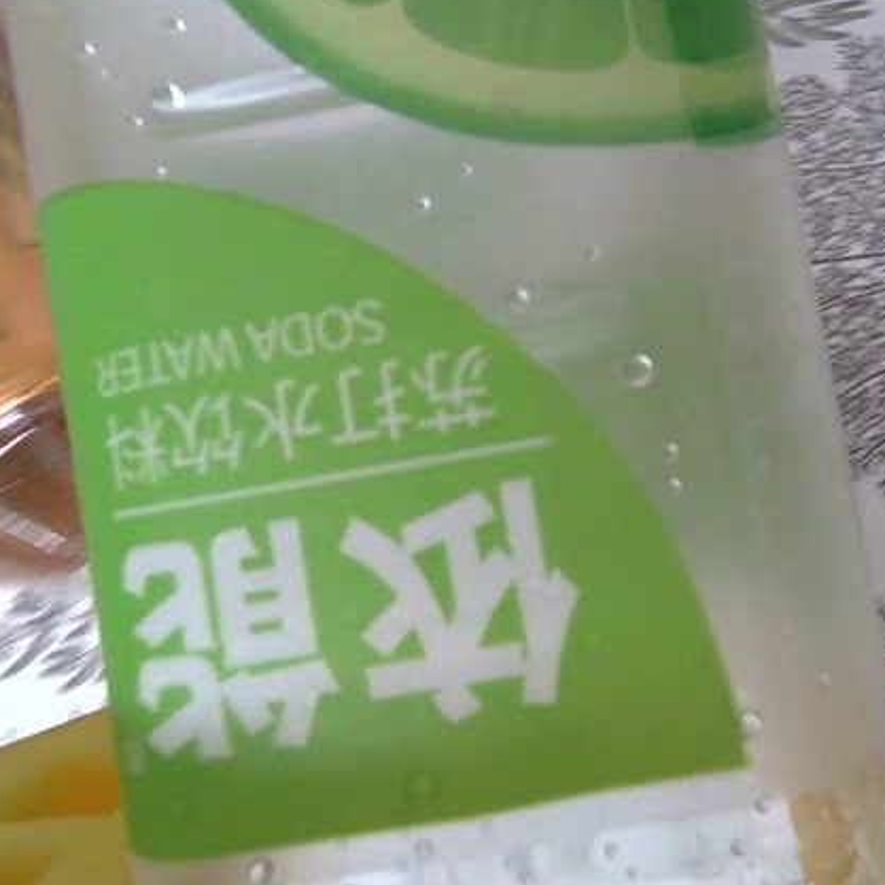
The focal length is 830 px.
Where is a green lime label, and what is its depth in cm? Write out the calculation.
Position in the image: (395, 597)
Edges: (354, 239), (442, 820)
Apparent span = sqrt((442 - 354)^2 + (820 - 239)^2) = 588 px
Actual span ≈ 3.9 cm
Depth = focal length * actual span / apparent span = 830 * 3.9 / 588 = 5.5 cm
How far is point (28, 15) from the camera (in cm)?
6.0
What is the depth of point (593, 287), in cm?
5.7
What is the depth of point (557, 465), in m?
0.06
